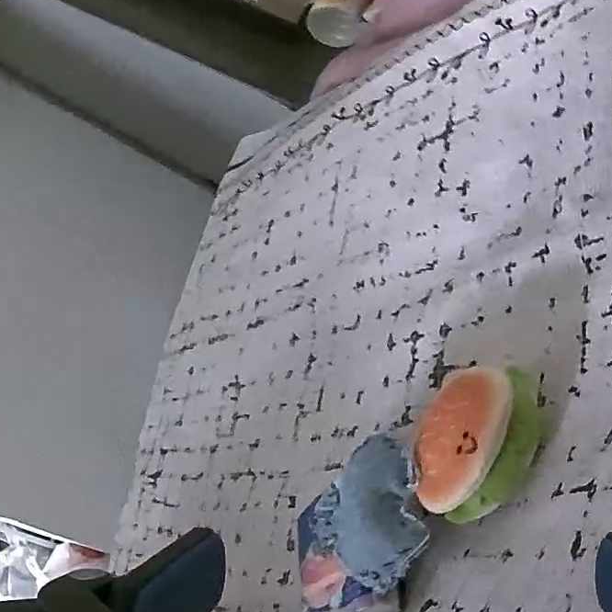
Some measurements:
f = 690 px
Question: Camera-to-small blue fuzzy cloth range? [centimeters] Digits only.
Answer: 26.3

Question: Hey, how wide's the plush hamburger? [centimeters] Digits only.
Answer: 4.7

Question: how far is it the plush hamburger at (479, 436) to the small blue fuzzy cloth at (367, 520)
[centimeters] Digits only.
Answer: 5.8

